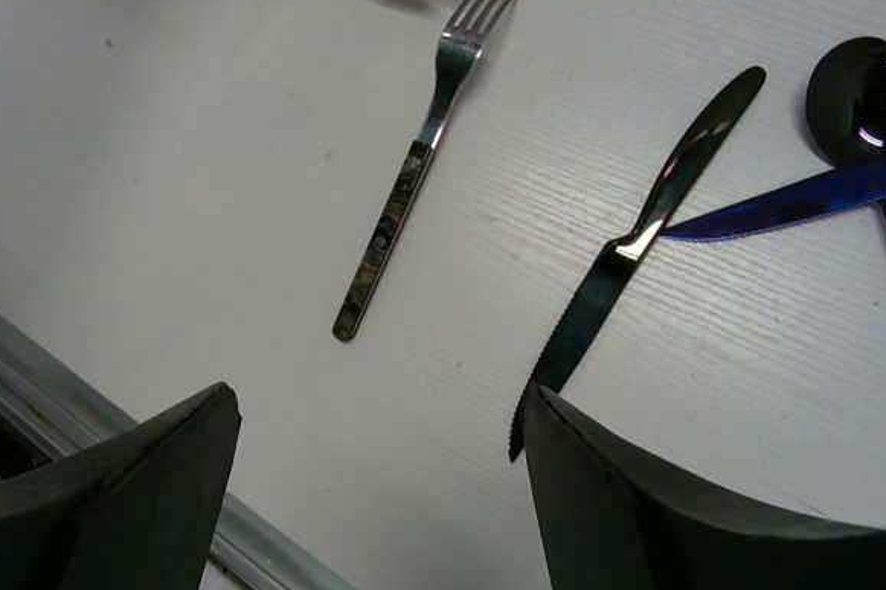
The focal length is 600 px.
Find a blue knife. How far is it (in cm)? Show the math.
Pixel: (853, 186)
Endpoints: (775, 190), (786, 227)
Span in the image = sqrt((786 - 775)^2 + (227 - 190)^2) = 39 px
Actual span ≈ 1.7 cm
Distance from the camera = focal length * actual span / span in the image = 600 * 1.7 / 39 = 26.2 cm
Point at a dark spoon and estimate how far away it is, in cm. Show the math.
Pixel: (850, 87)
Endpoints: (848, 41), (848, 163)
Span in the image = 163 - 41 = 122 px
Actual span ≈ 5.0 cm
Distance from the camera = focal length * actual span / span in the image = 600 * 5.0 / 122 = 24.6 cm
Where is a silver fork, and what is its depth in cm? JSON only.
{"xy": [467, 31], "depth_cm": 30.8}
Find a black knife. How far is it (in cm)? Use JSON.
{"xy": [615, 264], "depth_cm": 29.0}
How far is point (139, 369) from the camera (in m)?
0.382
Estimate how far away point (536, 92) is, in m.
0.312
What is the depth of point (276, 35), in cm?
36.7
